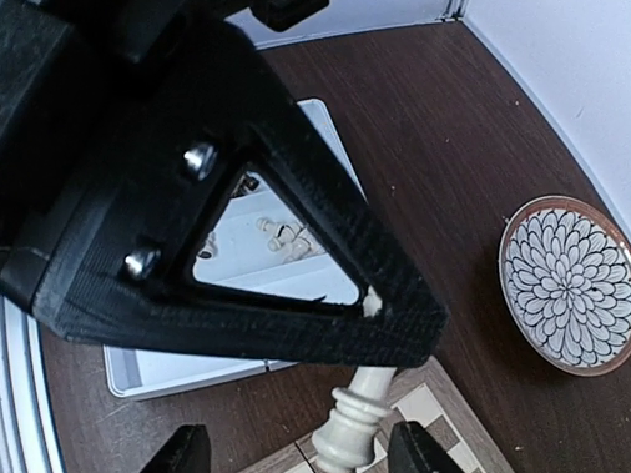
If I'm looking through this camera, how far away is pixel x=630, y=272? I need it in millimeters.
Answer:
407
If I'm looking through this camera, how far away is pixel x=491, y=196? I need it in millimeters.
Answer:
476
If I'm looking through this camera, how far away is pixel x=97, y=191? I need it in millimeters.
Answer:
63
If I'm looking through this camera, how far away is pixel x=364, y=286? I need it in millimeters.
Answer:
89
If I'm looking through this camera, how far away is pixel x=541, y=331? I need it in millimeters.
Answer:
392
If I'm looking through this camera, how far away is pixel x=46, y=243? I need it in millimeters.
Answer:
62
